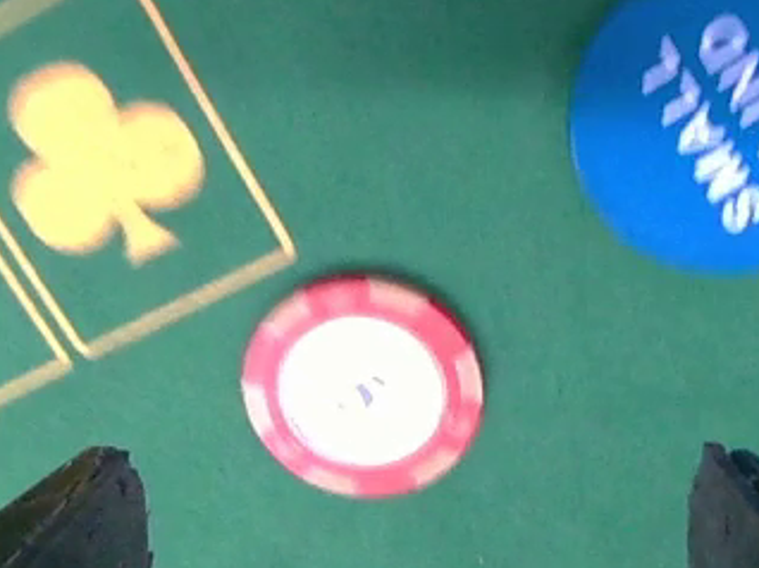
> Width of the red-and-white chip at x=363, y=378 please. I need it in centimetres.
4.0 centimetres.
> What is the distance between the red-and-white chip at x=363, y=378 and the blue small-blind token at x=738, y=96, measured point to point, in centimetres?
7.4 centimetres.
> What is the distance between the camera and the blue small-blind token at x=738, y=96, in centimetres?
13.5 centimetres.
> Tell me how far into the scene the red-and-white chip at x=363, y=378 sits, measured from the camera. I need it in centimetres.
15.5 centimetres.
